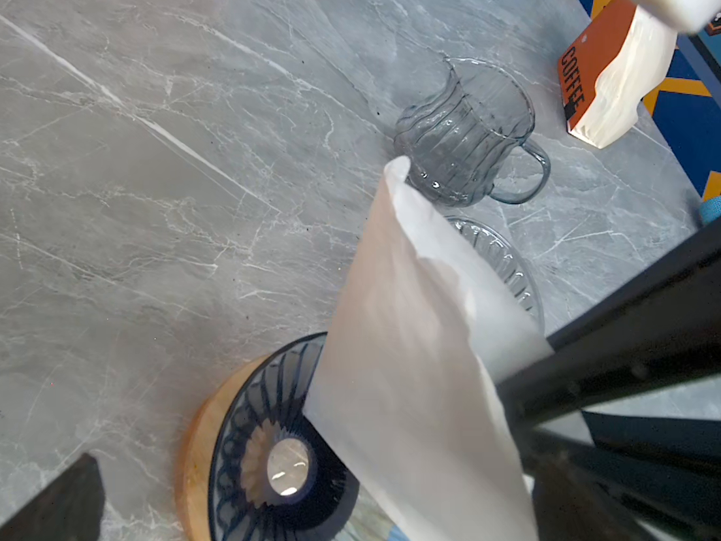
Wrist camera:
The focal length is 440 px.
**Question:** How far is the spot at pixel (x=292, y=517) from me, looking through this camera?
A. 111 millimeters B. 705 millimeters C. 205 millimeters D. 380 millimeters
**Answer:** C. 205 millimeters

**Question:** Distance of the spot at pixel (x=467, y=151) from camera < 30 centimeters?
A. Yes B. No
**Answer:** B. No

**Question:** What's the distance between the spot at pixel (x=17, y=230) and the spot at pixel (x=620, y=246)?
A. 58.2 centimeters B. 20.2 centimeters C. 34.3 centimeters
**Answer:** A. 58.2 centimeters

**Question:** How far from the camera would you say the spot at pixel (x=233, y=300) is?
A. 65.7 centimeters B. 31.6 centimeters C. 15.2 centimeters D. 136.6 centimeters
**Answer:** B. 31.6 centimeters

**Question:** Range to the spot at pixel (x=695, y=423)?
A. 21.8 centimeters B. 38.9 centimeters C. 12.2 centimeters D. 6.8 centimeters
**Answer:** C. 12.2 centimeters

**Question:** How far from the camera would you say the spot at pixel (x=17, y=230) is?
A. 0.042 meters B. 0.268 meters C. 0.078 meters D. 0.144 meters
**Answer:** B. 0.268 meters

